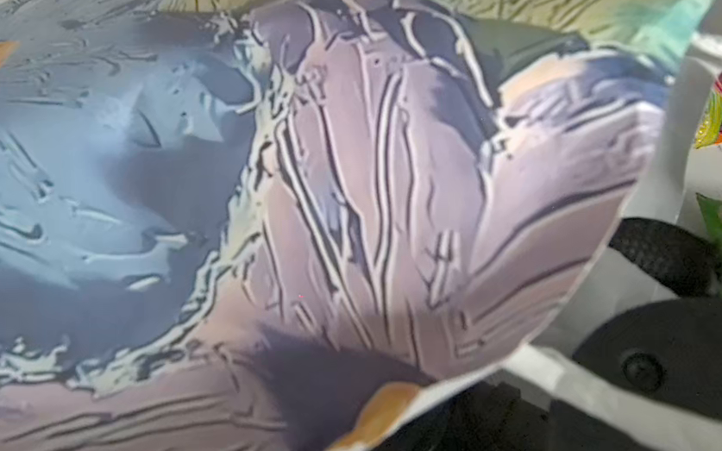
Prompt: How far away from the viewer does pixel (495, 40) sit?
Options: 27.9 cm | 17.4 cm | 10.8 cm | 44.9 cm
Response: 10.8 cm

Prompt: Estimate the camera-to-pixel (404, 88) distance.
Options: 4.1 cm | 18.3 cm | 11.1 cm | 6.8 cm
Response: 11.1 cm

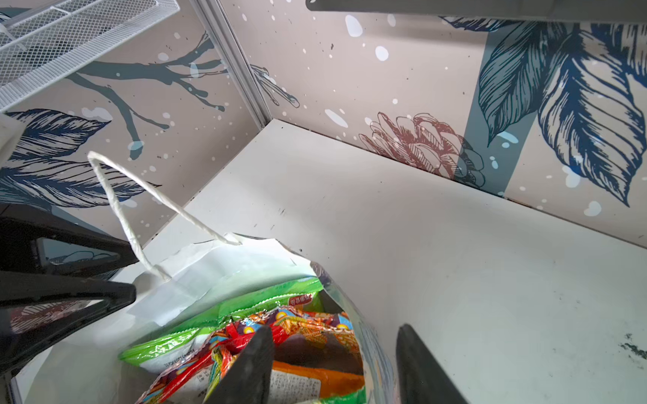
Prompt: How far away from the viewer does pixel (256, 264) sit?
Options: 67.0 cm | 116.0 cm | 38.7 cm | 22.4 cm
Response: 22.4 cm

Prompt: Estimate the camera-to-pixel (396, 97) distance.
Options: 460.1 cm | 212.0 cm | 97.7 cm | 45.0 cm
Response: 45.0 cm

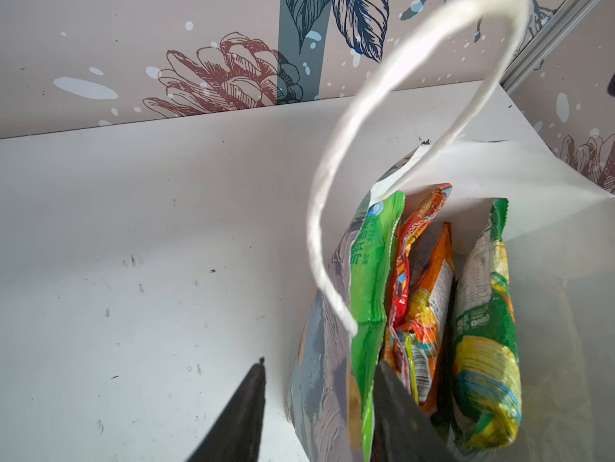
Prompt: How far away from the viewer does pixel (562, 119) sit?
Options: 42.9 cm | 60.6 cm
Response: 60.6 cm

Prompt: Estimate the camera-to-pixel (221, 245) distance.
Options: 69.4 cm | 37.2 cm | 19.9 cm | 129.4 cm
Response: 37.2 cm

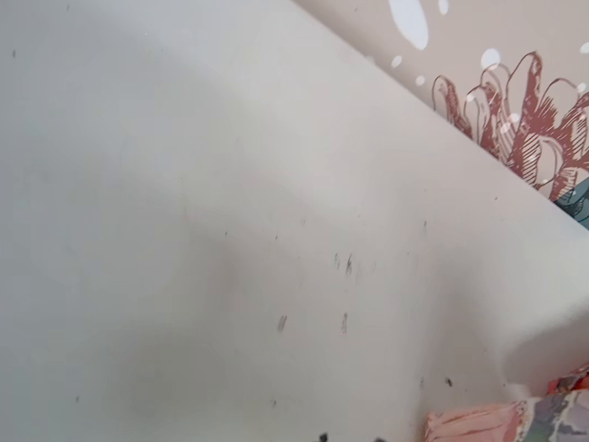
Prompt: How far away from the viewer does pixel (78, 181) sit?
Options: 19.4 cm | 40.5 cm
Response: 19.4 cm

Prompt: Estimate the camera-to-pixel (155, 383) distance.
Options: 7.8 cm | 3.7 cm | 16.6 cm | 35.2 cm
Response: 16.6 cm

